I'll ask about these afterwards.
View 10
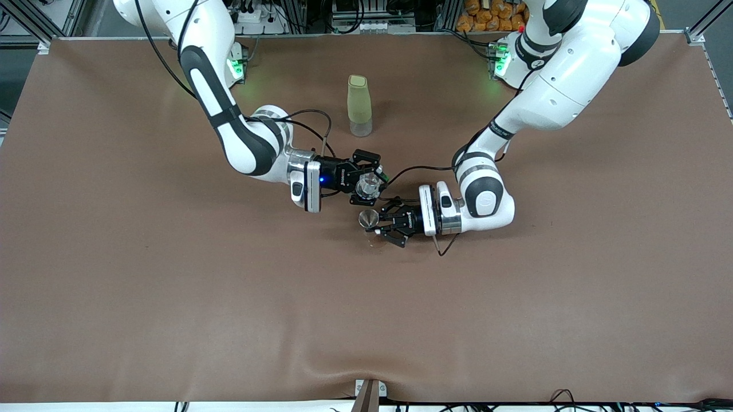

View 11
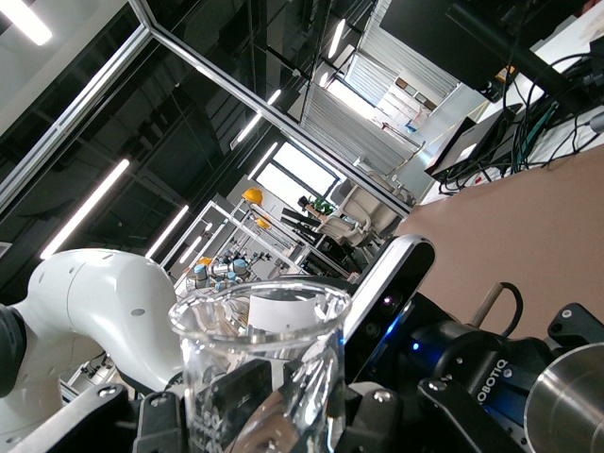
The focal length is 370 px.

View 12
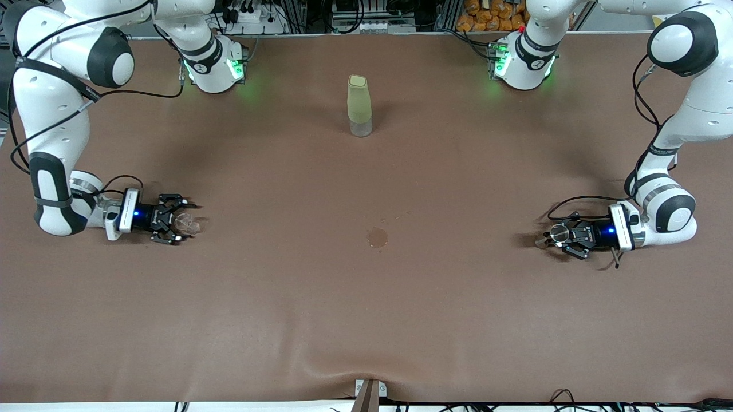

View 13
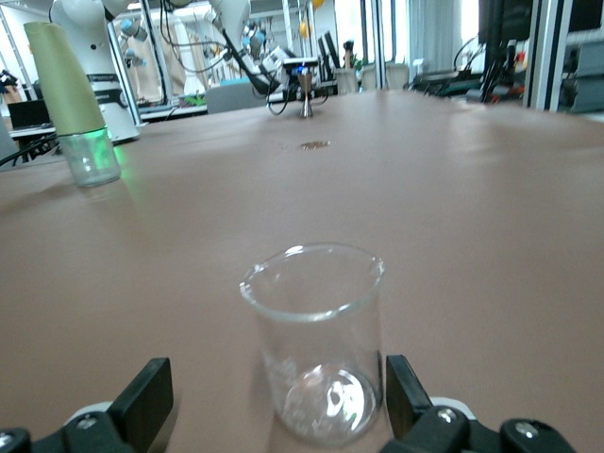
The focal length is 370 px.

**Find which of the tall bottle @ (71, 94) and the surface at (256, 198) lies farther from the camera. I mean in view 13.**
The tall bottle @ (71, 94) sits farther back.

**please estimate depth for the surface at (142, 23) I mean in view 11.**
The depth is 1239 mm.

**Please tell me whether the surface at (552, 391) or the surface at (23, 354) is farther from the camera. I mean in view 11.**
Probably the surface at (23, 354).

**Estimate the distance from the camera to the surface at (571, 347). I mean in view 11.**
197 mm from the camera.

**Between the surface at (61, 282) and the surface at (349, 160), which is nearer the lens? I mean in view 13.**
The surface at (61, 282) sits closer.

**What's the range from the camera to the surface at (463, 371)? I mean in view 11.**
I'd estimate 206 mm.

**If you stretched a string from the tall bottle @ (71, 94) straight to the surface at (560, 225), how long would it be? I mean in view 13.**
I get 628 mm.

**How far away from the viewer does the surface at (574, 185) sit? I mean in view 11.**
560 mm or so.

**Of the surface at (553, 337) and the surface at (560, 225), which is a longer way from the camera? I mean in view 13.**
The farther one is the surface at (560, 225).

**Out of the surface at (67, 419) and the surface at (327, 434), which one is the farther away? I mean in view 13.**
The surface at (67, 419) lies farther out.

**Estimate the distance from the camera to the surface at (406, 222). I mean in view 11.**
Looks like 1268 mm.

